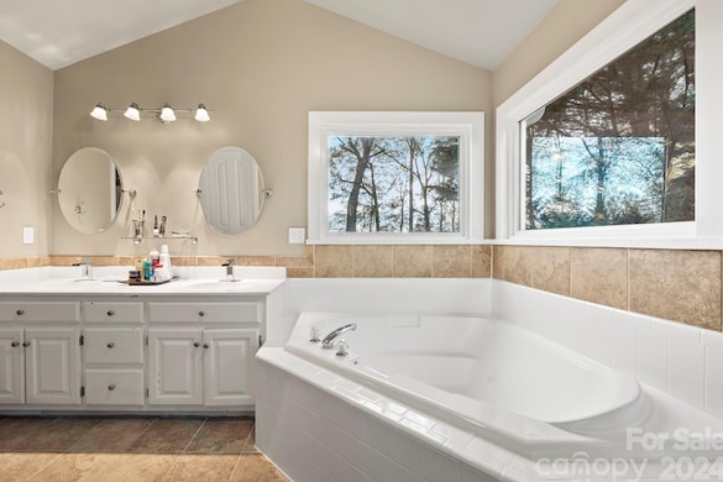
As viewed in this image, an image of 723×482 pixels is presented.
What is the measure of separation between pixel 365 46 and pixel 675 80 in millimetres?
1948

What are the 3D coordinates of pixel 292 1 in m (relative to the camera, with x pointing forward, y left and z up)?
(2.80, 0.50, 1.73)

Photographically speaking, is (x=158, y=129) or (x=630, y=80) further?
(x=158, y=129)

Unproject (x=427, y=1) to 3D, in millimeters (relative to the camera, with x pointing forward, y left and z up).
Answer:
(2339, -393, 1441)

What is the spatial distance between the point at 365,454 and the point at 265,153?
2130mm

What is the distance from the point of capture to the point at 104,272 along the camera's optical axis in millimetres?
2807

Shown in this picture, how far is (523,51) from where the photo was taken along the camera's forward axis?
2.36m

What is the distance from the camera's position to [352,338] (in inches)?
94.3

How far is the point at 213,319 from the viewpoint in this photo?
2240 mm

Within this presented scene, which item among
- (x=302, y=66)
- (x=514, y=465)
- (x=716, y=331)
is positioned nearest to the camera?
(x=514, y=465)

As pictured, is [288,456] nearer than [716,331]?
No

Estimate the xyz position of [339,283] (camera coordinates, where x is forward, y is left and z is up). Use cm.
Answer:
(280, 16, -30)

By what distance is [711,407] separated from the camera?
3.89ft

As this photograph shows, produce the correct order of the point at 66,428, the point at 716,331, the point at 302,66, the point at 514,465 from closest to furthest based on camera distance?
1. the point at 514,465
2. the point at 716,331
3. the point at 66,428
4. the point at 302,66

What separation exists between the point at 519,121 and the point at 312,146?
1430 millimetres

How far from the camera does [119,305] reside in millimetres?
2223

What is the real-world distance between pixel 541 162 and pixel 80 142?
3.19 m

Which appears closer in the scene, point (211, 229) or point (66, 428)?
point (66, 428)

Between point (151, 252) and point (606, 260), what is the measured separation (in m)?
2.73

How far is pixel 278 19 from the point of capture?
280 centimetres

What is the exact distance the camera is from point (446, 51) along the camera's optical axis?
273cm

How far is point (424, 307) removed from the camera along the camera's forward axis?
9.18 feet

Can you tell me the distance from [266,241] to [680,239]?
7.59 feet
